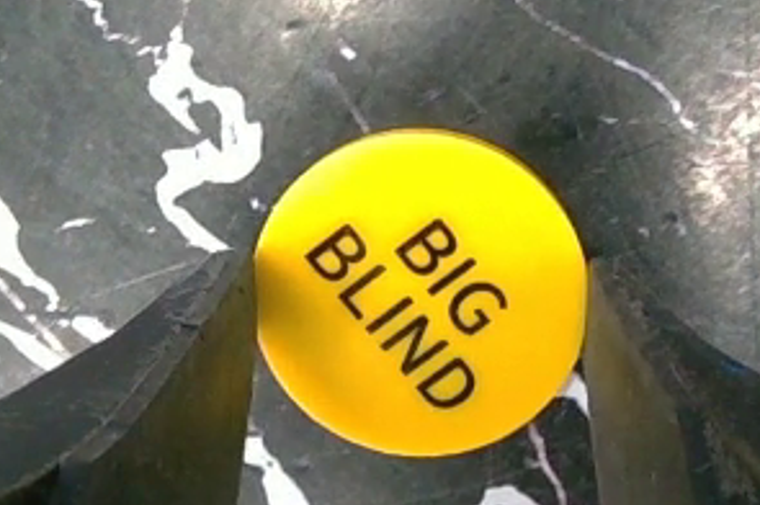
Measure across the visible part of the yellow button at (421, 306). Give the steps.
True size ≈ 4.8 cm
Edges: (421, 132), (421, 454)
Apparent size = 454 − 132 = 322 px
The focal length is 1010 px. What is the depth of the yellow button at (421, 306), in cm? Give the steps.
Distance = focal length × true size / apparent size = 1010 × 4.8 / 322 = 15.1 cm
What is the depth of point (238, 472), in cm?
11.5
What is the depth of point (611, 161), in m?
0.149
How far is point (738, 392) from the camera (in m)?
0.094
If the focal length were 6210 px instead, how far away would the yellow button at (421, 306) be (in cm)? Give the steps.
Distance = focal length × true size / apparent size = 6210 × 4.8 / 322 = 92.6 cm
